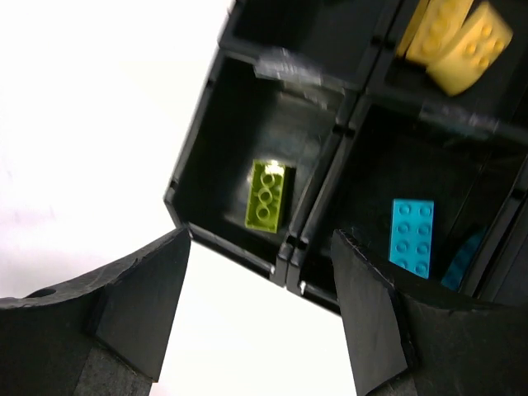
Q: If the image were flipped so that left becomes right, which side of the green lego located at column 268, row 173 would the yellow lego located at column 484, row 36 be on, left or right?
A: left
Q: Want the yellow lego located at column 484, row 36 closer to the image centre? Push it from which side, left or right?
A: right
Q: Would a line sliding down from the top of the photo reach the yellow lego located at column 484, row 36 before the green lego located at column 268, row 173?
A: yes
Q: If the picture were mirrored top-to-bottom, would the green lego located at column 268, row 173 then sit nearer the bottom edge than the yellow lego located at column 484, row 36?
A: no
